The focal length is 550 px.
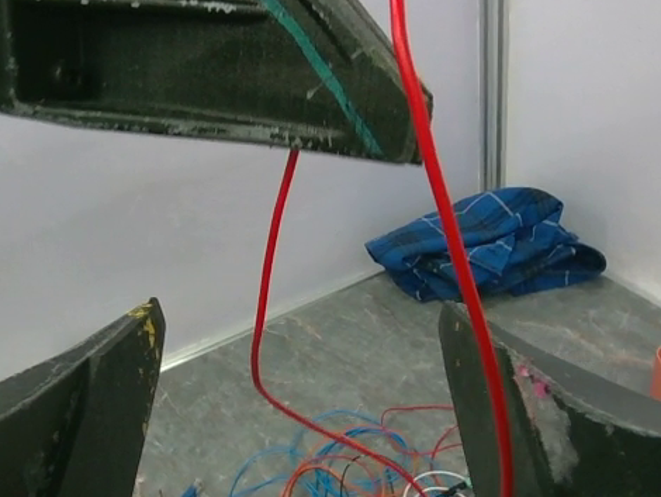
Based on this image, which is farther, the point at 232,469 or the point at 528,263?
the point at 528,263

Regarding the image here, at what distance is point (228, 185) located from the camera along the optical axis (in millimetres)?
741

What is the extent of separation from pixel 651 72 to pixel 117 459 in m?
0.70

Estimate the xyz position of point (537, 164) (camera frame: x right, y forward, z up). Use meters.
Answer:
(0.313, 0.839, 0.128)

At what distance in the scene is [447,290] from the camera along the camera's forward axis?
28.85 inches

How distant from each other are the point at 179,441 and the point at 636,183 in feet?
2.09

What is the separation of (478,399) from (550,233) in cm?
66.5

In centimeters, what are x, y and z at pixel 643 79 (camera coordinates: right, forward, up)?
(35.9, 63.7, 19.4)

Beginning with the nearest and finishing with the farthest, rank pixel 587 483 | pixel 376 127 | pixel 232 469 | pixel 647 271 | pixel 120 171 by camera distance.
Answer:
pixel 587 483 → pixel 376 127 → pixel 232 469 → pixel 120 171 → pixel 647 271

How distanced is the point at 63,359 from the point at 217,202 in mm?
654

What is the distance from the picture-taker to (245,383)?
689mm

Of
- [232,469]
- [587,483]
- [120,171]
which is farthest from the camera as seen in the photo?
[120,171]

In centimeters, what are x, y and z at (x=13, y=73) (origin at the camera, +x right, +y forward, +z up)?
(-6.2, 10.5, 3.4)

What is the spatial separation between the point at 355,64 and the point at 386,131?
1.3 cm

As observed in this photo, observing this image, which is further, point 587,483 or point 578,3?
point 578,3

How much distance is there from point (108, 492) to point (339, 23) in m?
0.10

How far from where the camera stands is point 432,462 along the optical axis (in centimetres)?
55.9

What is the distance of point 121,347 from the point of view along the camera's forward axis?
0.11 metres

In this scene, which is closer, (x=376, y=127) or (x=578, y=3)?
(x=376, y=127)

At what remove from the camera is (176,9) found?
0.10 m

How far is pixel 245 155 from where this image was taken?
2.403 ft

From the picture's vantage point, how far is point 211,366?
0.72m

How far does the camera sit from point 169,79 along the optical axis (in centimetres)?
10.9
